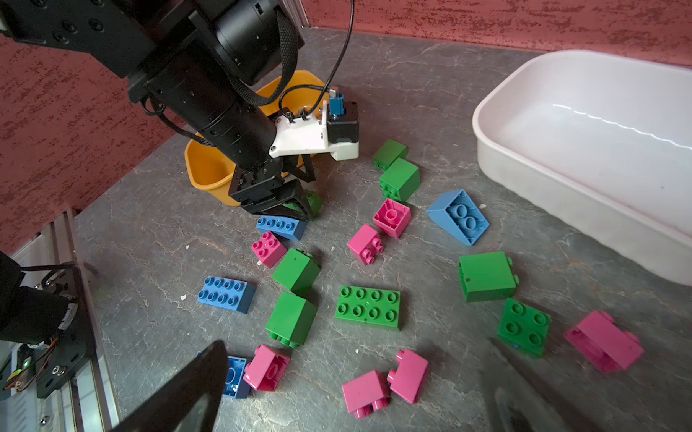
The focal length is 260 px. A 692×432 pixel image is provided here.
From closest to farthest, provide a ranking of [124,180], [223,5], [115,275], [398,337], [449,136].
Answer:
[223,5]
[398,337]
[449,136]
[115,275]
[124,180]

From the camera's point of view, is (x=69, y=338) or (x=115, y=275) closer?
(x=69, y=338)

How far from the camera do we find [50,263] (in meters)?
0.495

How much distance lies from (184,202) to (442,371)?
46.9 centimetres

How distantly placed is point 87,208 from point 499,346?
0.778 metres

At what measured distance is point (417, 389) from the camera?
0.667 feet

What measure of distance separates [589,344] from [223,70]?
351mm

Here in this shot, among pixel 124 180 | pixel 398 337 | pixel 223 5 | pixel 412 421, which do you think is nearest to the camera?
pixel 223 5

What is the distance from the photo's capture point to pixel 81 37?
0.519 feet

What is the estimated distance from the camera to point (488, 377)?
0.087 m

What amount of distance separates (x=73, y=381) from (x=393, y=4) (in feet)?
2.601

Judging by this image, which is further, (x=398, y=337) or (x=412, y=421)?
(x=398, y=337)

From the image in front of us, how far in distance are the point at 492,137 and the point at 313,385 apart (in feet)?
1.078

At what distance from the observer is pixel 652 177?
0.249m

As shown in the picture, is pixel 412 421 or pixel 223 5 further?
pixel 412 421

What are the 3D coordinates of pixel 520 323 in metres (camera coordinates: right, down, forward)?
(0.142, 0.082, 0.210)

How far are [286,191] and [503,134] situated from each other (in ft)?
0.905

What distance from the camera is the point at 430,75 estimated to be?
441 mm

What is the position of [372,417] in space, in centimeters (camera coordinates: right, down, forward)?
(2.3, 16.3, 22.7)

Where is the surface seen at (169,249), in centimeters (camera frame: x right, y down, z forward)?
(-28.1, 5.0, 41.6)

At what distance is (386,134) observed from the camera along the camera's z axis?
399 mm

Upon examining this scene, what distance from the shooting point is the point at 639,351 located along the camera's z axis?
0.173 metres

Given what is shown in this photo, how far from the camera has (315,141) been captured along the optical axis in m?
0.258
